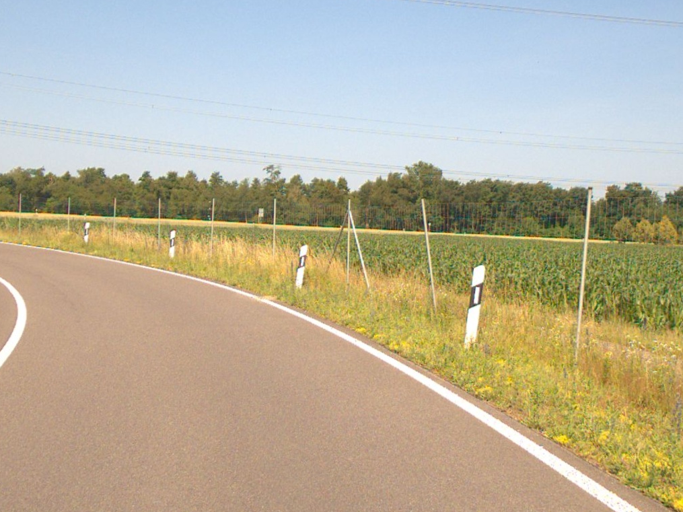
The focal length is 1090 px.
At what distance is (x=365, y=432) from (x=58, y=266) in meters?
25.5

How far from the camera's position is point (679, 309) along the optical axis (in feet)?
74.6

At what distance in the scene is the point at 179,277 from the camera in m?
27.3

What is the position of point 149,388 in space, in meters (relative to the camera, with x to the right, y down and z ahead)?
(-1.80, 1.18, 10.21)

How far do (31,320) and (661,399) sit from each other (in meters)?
11.0

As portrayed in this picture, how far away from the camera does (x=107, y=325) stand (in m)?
16.2

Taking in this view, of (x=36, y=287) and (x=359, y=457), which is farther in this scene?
(x=36, y=287)

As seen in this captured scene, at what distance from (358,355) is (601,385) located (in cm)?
314

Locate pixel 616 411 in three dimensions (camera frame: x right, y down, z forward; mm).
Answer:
(2045, 1102, 8124)

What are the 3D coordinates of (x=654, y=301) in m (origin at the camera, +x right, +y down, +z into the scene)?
(6.79, 0.95, 23.65)

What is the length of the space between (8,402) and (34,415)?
2.30ft

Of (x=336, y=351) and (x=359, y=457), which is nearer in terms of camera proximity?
(x=359, y=457)

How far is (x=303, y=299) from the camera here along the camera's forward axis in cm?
1922

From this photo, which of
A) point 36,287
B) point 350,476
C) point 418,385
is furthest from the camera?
point 36,287

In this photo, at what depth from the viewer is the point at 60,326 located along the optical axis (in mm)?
16216

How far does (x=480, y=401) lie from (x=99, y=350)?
18.7 feet

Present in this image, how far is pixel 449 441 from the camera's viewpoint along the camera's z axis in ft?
25.3

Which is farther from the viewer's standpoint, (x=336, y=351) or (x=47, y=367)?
(x=336, y=351)

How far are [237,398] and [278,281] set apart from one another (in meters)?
14.8

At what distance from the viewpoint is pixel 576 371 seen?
10848 mm

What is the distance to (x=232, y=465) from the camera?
274 inches

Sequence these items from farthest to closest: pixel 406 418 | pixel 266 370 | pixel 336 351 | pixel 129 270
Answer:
1. pixel 129 270
2. pixel 336 351
3. pixel 266 370
4. pixel 406 418

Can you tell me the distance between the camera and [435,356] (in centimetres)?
1172
